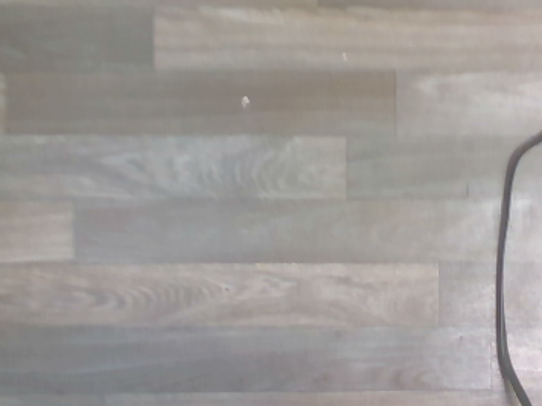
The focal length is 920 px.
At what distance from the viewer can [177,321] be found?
0.967 metres

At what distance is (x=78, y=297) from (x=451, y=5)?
0.487 meters

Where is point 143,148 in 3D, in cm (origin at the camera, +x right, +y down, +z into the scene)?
(-13.0, -5.7, 95.8)

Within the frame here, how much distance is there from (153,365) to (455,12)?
18.89 inches

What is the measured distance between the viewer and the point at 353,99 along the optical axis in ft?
3.099

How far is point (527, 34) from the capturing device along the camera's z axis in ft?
3.060

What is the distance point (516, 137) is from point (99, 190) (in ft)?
1.421

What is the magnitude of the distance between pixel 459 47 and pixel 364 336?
315 mm

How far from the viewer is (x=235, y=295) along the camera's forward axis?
96.2 cm

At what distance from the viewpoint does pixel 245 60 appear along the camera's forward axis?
0.948 metres

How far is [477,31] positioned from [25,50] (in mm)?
464

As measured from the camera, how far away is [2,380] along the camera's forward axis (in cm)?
98.0

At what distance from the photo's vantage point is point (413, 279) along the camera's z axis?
952 millimetres

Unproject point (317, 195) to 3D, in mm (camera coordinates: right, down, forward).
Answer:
(48, -8, 952)

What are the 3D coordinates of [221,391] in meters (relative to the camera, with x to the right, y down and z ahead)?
(-0.050, 0.195, 0.969)

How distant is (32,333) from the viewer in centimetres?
97.5

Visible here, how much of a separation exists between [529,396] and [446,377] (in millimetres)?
88

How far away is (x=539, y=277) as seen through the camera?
946 millimetres
